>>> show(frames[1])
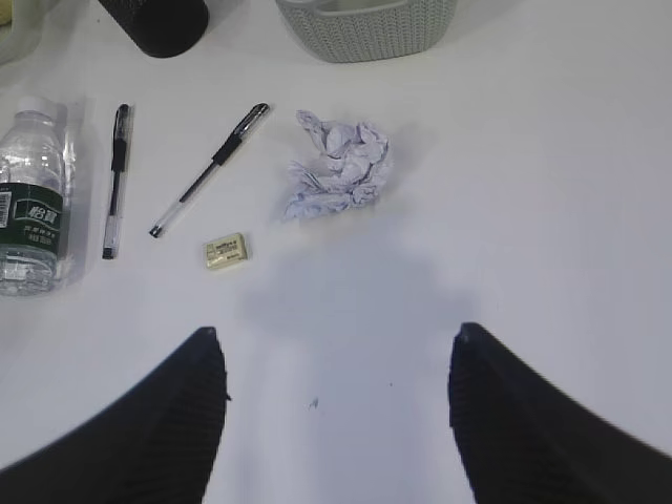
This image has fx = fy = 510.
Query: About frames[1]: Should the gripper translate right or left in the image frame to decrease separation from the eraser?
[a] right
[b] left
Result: b
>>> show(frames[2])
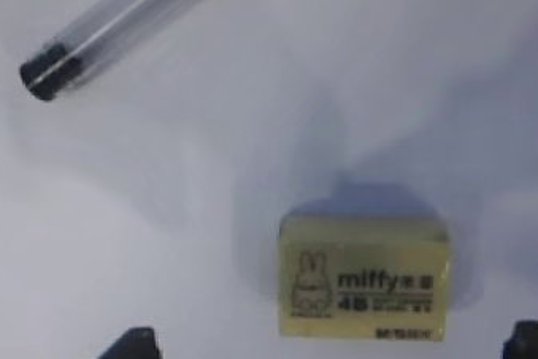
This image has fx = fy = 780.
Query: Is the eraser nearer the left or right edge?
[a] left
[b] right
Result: b
